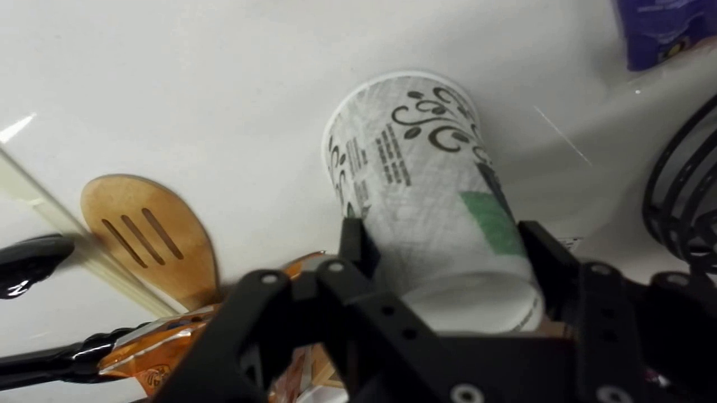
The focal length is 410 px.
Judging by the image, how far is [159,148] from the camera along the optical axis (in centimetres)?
21.0

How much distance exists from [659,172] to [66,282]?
1.227 feet

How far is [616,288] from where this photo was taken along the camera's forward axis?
11.2 cm

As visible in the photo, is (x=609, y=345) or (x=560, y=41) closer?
(x=609, y=345)

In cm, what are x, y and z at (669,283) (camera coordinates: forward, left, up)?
(11.4, -8.5, -2.2)

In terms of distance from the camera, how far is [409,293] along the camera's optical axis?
132 millimetres

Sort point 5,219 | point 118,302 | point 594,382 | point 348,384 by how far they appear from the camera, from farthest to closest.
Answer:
point 118,302 > point 5,219 > point 348,384 > point 594,382

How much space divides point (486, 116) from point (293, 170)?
10.8cm

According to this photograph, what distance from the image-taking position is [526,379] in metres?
0.083

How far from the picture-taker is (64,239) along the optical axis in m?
0.228

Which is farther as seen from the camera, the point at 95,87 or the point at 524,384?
the point at 95,87

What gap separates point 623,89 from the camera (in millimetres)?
218

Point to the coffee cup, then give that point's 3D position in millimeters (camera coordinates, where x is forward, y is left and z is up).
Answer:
(417, 162), at (160, -22, 16)

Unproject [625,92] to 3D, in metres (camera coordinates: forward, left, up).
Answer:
(0.219, -0.140, 0.060)

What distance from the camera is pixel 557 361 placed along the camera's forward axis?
88mm

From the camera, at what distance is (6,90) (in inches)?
7.21

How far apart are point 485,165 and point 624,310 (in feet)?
0.266

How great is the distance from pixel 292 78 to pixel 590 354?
0.164 metres
